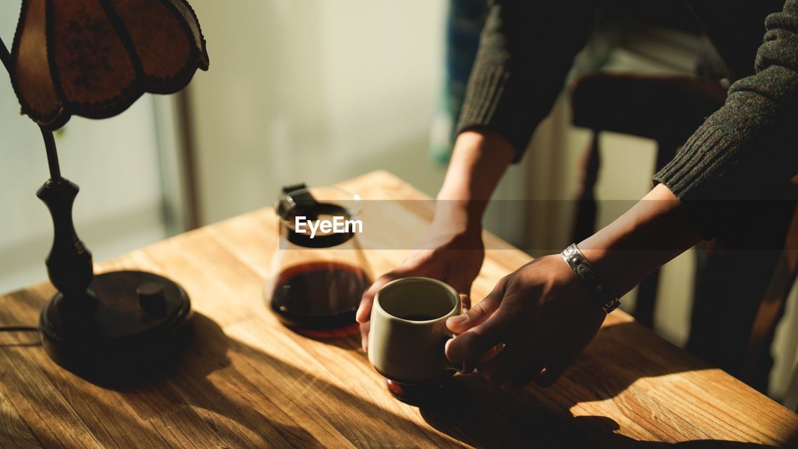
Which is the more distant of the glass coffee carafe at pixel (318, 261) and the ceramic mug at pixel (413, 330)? I'd go with the glass coffee carafe.
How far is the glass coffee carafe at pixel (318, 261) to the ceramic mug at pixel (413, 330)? ~19.4 centimeters
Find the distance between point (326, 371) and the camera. I'd say 101.2 centimeters.
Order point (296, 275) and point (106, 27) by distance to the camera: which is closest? Point (106, 27) is the nearer one.
